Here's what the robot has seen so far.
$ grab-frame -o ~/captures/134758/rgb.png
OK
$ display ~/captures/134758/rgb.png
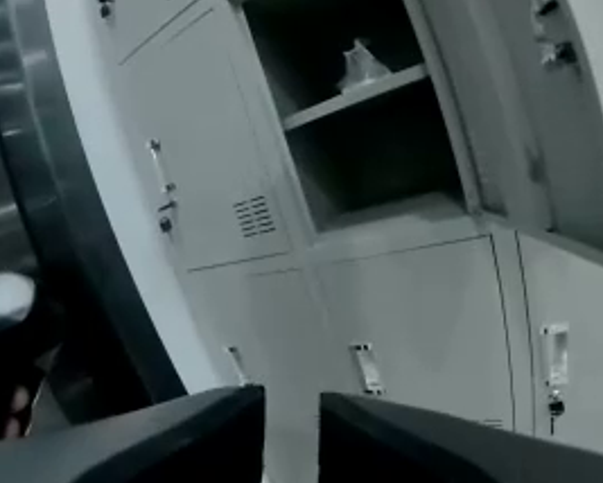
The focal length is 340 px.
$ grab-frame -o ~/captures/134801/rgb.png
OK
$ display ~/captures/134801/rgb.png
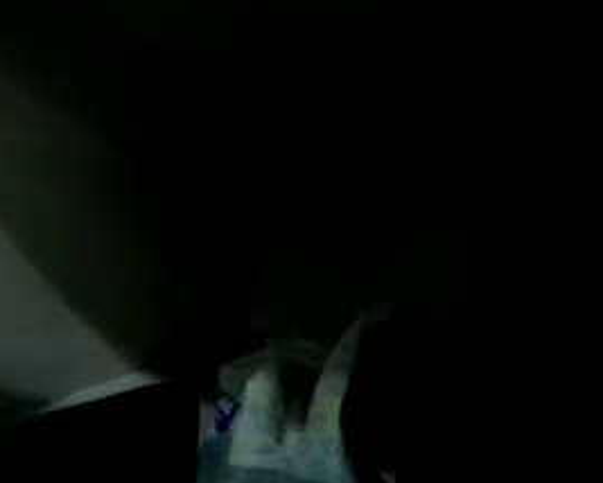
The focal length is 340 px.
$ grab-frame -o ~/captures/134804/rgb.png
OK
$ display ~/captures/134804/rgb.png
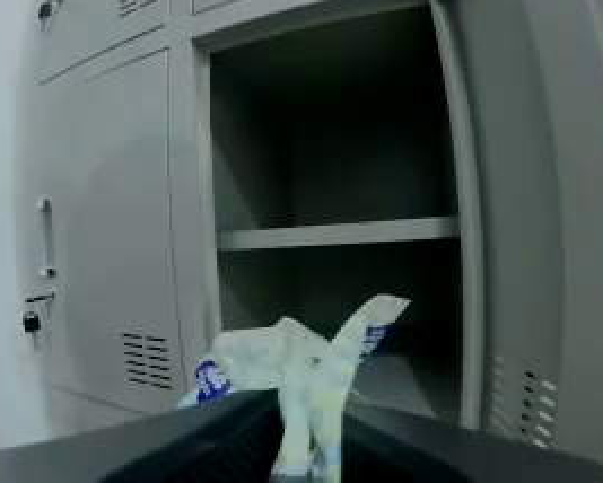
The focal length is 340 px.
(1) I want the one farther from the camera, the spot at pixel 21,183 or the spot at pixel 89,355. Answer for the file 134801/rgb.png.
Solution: The spot at pixel 89,355 is the farther one.
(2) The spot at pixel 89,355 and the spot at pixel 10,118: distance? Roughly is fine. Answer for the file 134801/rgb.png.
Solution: roughly 15 cm
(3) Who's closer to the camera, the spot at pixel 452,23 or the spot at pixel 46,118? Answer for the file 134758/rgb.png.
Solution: the spot at pixel 452,23
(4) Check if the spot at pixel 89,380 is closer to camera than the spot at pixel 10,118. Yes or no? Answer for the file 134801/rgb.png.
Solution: No.
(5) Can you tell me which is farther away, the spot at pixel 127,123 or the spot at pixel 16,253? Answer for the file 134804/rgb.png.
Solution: The spot at pixel 16,253 is further away.
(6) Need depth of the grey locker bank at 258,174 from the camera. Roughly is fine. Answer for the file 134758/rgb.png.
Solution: Depth: 54 cm.
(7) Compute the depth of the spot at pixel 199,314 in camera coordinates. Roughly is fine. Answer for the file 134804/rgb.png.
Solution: The camera is 33 cm from the spot at pixel 199,314.
